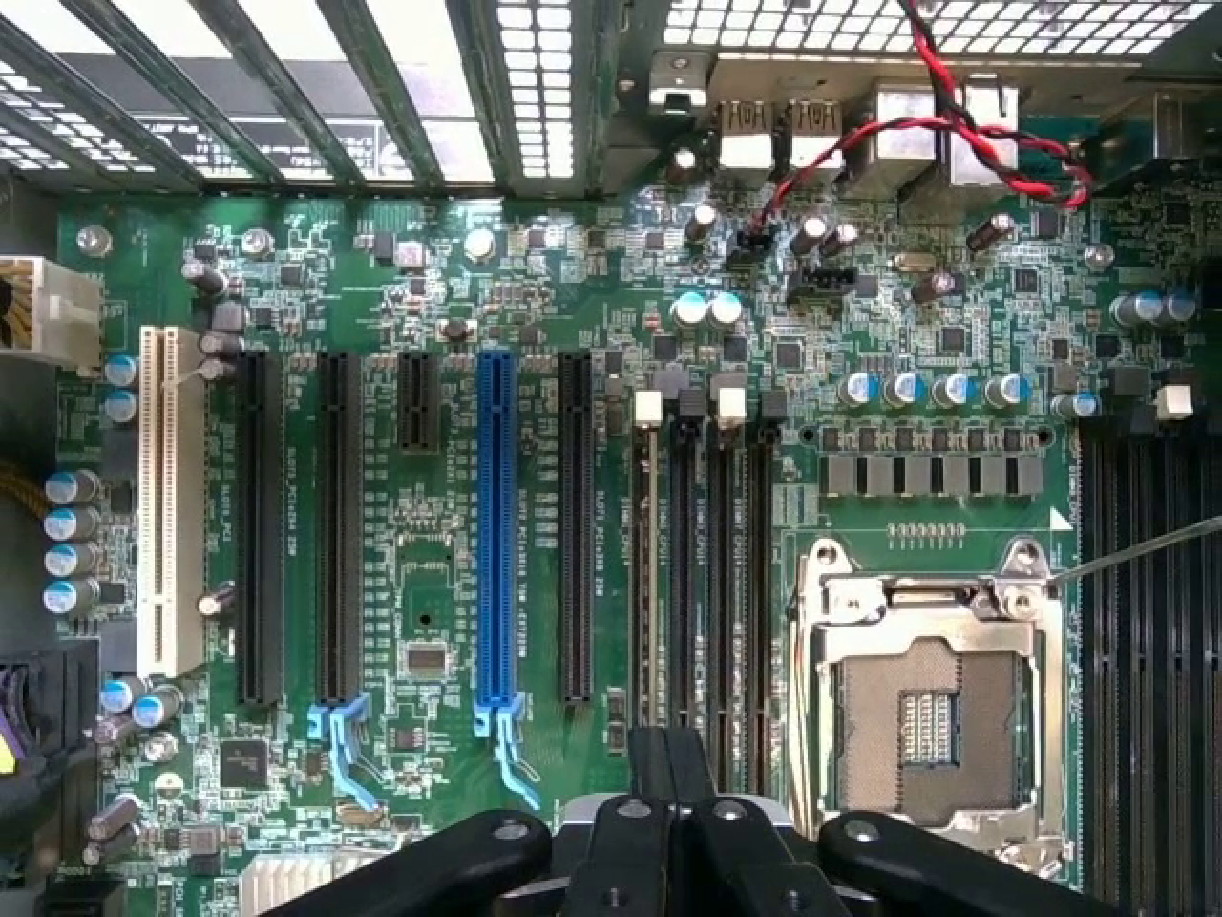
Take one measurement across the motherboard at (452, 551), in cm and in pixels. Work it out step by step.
Physical size ≈ 26.8 cm
Edges: (74, 559), (1080, 538)
Size in pixels = √((1080 − 74)² + (559 − 538)²) = 1006 px
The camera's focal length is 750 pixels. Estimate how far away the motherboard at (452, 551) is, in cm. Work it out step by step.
Distance from the camera = focal length × physical size / size in pixels = 750 × 26.8 / 1006 = 20.0 cm
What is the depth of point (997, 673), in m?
0.204
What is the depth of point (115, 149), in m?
0.173
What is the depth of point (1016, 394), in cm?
20.1
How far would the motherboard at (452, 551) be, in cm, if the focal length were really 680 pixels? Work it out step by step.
Distance from the camera = focal length × physical size / size in pixels = 680 × 26.8 / 1006 = 18.1 cm
